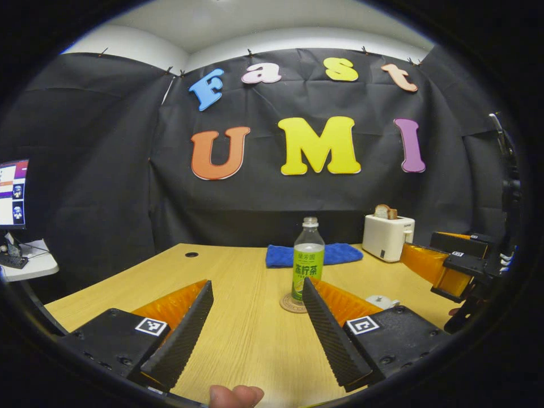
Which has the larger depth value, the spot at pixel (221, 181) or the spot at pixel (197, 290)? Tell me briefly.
It would be the spot at pixel (221, 181).
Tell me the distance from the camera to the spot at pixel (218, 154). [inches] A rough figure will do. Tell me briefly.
Approximately 31 inches.
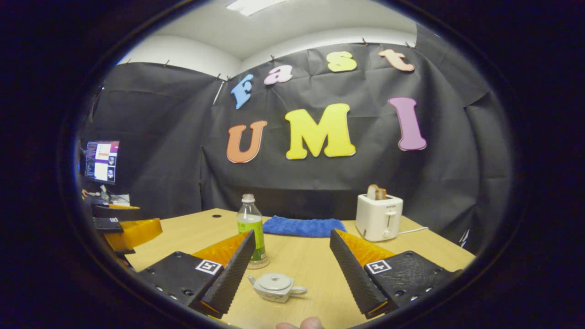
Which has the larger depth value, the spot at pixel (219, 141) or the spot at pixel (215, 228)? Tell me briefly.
It would be the spot at pixel (219, 141).
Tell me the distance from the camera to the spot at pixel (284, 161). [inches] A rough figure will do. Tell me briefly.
Approximately 30 inches.
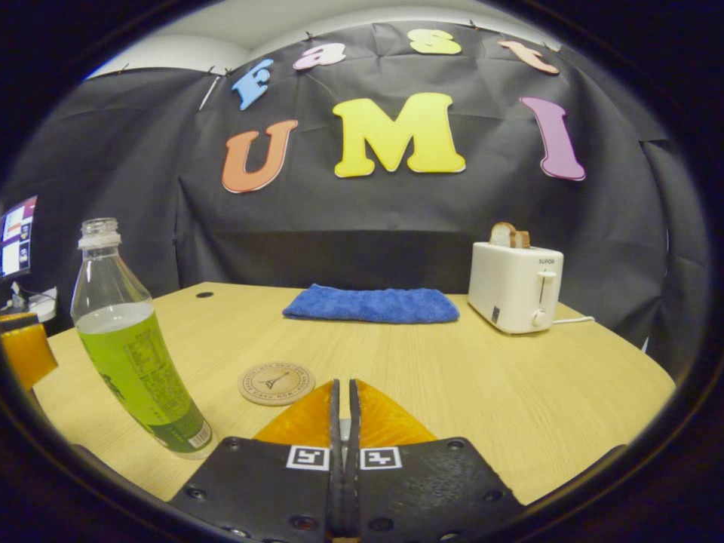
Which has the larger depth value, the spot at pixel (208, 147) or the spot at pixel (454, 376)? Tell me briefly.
It would be the spot at pixel (208, 147).
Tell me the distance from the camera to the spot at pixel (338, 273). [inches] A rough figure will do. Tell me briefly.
Approximately 26 inches.
